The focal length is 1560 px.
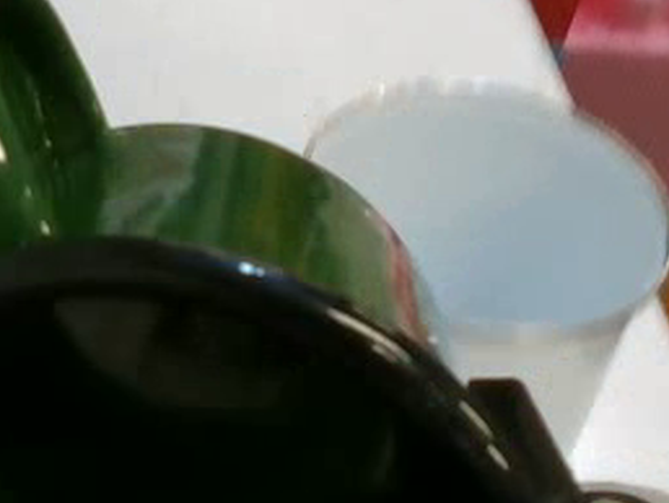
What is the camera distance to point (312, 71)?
0.650 m

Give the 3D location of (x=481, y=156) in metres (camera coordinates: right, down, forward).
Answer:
(0.046, -0.030, 0.498)

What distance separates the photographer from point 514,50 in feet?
2.236

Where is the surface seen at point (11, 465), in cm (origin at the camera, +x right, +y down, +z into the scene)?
(-3.8, 2.5, 18.3)

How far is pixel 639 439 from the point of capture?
1.765 ft

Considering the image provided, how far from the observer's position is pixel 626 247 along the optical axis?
468mm

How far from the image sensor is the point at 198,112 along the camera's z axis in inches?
24.39

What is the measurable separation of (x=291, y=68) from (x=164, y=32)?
0.056 metres

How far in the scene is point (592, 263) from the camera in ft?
1.570

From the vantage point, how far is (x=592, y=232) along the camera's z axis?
481 mm

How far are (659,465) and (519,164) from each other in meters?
0.114

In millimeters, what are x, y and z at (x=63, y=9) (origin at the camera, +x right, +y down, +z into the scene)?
(-114, -103, 654)

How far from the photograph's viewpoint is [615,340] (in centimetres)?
44.7

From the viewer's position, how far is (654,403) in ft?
1.807
